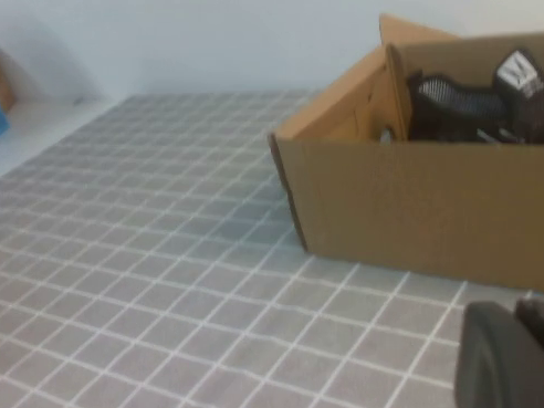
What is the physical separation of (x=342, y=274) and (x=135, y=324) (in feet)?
0.633

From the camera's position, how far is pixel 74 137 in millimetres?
1146

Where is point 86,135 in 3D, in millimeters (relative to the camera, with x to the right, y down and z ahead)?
(-318, -118, 1140)

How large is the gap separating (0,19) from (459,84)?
1045 millimetres

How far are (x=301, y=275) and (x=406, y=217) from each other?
0.120 m

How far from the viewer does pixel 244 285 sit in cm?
60.8

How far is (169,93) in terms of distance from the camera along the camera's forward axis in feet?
3.945

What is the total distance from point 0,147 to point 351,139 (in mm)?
802

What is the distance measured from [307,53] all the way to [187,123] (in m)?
0.216

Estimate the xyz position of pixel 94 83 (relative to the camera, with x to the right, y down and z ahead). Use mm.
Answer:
(-347, -236, 1302)

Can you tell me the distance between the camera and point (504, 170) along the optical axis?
0.452m

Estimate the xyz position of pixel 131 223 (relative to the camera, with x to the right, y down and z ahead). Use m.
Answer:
(-0.168, 0.024, 0.787)

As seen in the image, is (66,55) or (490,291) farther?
(66,55)

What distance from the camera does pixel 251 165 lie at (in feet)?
2.758

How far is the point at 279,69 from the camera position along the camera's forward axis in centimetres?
104.5

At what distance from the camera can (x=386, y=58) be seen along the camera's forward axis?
2.283 feet

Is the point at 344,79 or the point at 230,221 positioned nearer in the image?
the point at 344,79

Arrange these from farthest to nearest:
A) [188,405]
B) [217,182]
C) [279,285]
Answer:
1. [217,182]
2. [279,285]
3. [188,405]

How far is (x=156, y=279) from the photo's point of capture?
2.167 ft

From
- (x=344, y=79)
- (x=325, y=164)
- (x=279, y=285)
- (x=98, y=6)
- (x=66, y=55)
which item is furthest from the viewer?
(x=66, y=55)

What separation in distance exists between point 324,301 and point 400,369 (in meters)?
0.107

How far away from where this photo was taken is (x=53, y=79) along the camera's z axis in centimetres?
136.6

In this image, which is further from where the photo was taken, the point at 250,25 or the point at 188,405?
the point at 250,25
